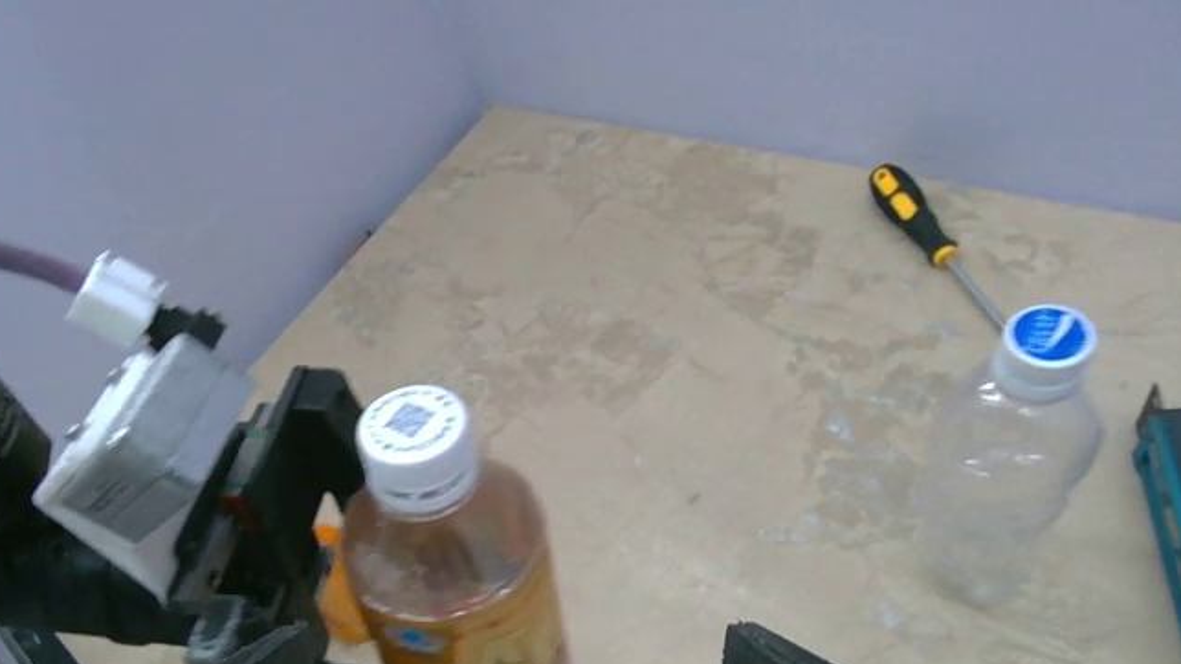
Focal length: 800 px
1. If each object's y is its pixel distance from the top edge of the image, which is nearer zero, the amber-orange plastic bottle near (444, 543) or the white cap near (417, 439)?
the white cap
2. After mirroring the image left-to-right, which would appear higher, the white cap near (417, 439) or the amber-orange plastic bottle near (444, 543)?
the white cap
